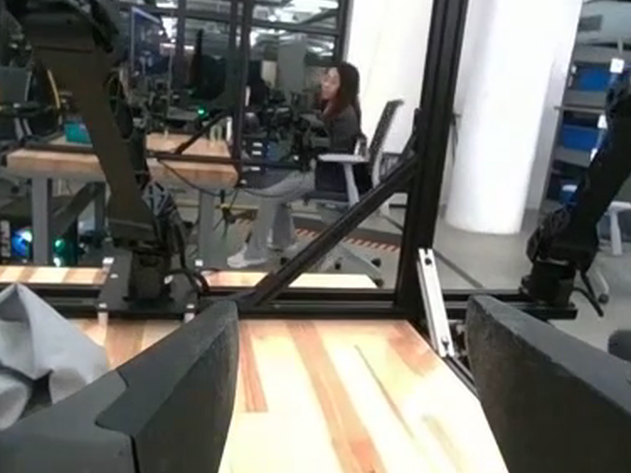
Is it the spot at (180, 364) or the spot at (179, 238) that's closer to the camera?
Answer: The spot at (180, 364).
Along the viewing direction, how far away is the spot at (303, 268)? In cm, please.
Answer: 74.2 centimetres.
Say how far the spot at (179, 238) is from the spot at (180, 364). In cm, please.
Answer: 63.6 centimetres.
